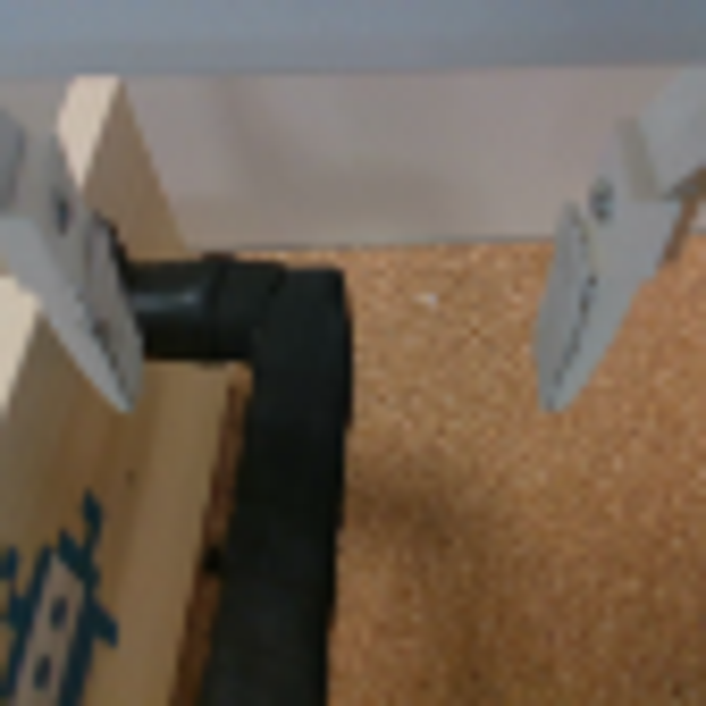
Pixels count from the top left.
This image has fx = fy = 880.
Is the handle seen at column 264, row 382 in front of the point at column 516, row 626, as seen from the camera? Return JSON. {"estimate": true}
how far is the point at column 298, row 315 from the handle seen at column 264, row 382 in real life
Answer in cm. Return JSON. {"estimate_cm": 2.6}
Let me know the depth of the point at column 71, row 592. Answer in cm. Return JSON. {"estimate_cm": 25.5}
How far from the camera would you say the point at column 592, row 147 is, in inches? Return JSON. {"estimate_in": 18.2}
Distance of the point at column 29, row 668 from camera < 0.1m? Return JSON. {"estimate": false}
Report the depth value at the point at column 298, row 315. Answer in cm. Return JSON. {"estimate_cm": 25.6}
